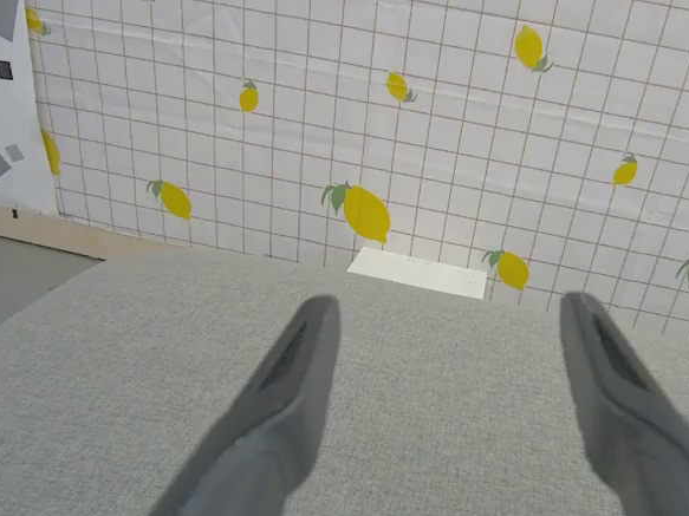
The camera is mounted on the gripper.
Give the depth of point <150, 221> relative to the camera.
Roughly 107.7 cm.
How far away from the viewer does point <21, 57> sit?
It's roughly 99.9 cm from the lens.
Checking: how far is point <236, 305> from my camera right now?
40.6 cm from the camera.
